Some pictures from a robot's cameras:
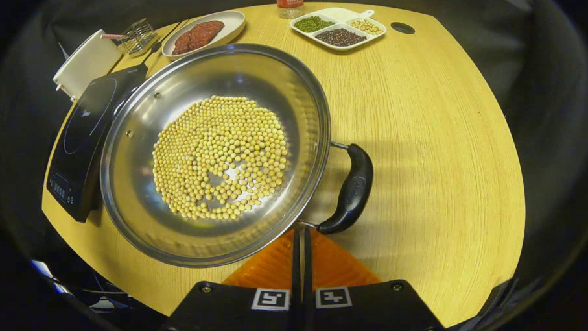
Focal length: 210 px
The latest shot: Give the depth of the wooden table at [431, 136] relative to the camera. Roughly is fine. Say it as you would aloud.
two hundred twenty-four millimetres

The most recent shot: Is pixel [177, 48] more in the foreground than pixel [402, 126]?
nope

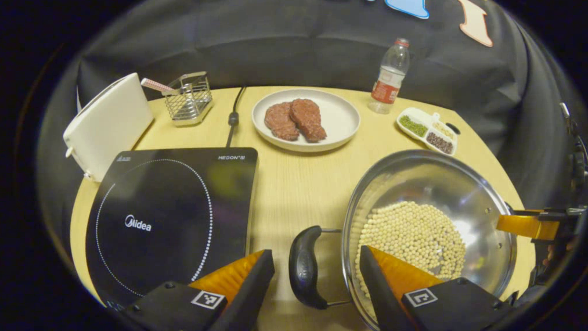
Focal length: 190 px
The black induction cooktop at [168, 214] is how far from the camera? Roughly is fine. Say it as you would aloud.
one hundred sixty-seven millimetres

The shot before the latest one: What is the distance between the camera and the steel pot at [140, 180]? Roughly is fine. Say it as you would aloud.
two hundred fourteen millimetres

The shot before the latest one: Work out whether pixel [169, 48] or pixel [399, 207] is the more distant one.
pixel [169, 48]

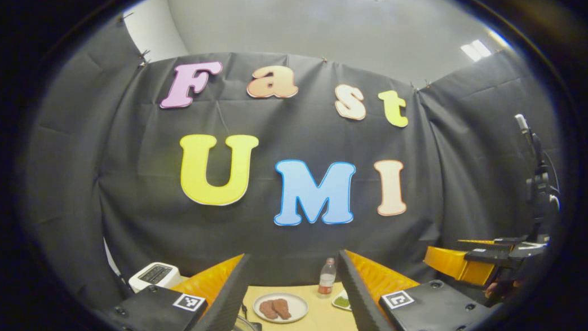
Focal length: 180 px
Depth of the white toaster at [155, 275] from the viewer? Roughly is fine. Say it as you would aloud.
three hundred seventy millimetres

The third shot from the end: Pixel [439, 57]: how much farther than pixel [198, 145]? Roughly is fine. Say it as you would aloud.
thirty-eight millimetres

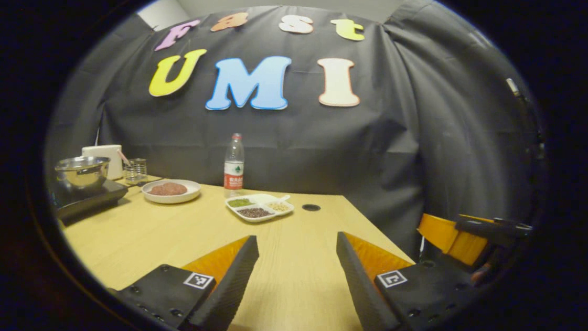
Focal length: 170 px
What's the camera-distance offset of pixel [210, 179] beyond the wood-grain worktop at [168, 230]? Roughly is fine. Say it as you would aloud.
three hundred ninety-three millimetres

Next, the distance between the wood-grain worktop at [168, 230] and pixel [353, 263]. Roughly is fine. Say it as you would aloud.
three hundred thirty-eight millimetres

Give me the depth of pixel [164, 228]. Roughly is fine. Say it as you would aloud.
two hundred forty-three millimetres

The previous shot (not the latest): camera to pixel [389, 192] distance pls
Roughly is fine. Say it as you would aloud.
seven hundred ninety-seven millimetres

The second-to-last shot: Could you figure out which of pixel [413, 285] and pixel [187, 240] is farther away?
pixel [187, 240]

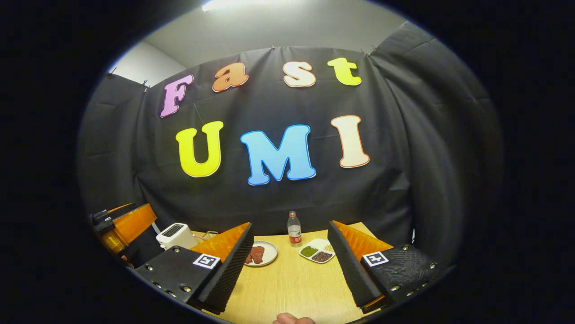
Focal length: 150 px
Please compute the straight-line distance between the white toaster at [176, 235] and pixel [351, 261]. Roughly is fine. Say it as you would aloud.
seven hundred thirty-one millimetres

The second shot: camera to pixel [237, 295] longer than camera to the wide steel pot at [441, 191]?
nope

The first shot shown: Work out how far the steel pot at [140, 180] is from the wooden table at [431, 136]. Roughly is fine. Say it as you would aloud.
three hundred seventy-nine millimetres

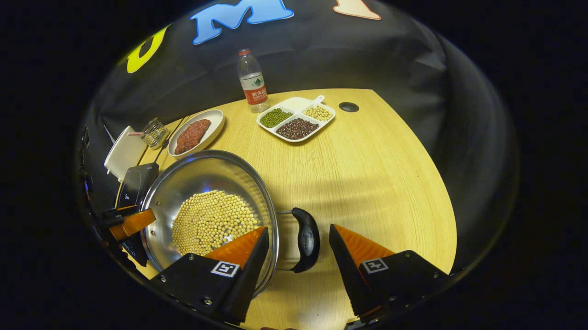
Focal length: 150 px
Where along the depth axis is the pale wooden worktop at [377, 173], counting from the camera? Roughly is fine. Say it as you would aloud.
two hundred twenty-eight millimetres

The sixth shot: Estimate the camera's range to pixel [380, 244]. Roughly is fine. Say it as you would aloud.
one hundred fifty-eight millimetres

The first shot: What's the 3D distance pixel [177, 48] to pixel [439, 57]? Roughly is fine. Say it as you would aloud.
five hundred fifty-six millimetres

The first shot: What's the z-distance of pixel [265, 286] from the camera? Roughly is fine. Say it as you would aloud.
eighty-three millimetres

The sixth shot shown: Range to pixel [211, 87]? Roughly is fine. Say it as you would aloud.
four hundred four millimetres

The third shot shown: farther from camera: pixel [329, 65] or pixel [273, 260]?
pixel [329, 65]

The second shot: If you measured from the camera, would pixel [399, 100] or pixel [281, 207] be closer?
pixel [281, 207]

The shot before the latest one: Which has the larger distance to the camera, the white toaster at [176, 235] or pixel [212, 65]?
pixel [212, 65]

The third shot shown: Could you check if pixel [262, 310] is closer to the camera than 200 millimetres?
nope

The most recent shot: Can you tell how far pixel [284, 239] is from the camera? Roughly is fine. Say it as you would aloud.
one hundred eighty-eight millimetres

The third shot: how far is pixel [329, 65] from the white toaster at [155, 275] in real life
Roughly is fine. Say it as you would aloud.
one thousand three hundred fifty-nine millimetres

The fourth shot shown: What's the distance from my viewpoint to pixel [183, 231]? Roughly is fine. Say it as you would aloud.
two hundred fifty-seven millimetres

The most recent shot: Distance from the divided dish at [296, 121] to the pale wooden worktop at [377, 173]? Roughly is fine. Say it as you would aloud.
two hundred ten millimetres

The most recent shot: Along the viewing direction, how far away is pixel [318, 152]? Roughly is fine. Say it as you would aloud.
two hundred seventy-four millimetres

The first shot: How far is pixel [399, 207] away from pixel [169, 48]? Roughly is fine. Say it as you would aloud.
five hundred sixty-four millimetres

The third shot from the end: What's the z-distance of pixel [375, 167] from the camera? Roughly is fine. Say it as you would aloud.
six hundred twenty-one millimetres

